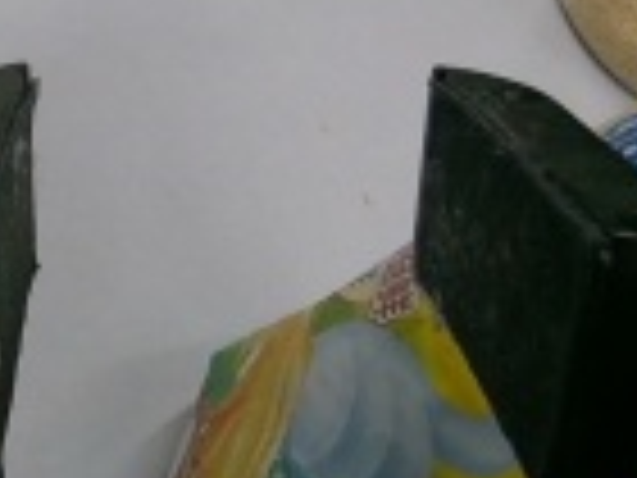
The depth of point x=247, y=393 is 16.9 cm.
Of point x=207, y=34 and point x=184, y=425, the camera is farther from point x=207, y=34.
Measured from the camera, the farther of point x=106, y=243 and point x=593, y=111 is point x=593, y=111.
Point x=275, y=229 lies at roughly 24.8 cm from the camera.
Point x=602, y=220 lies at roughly 7.9 cm from the camera.
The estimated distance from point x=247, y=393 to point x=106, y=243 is 6.8 cm.
